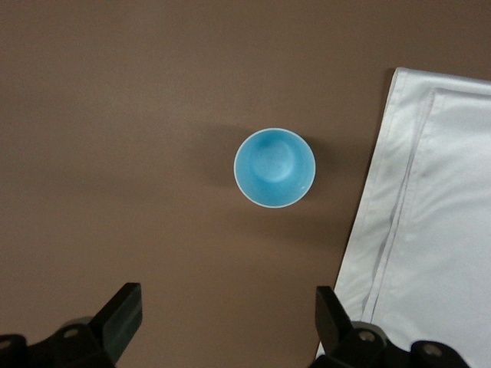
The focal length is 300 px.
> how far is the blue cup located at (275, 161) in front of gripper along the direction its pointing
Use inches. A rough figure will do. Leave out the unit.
8
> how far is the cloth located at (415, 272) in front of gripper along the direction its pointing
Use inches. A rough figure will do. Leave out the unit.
8
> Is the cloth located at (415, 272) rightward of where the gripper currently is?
Yes
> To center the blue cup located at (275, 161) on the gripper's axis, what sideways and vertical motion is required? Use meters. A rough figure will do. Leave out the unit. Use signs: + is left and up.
(-0.04, 0.08)
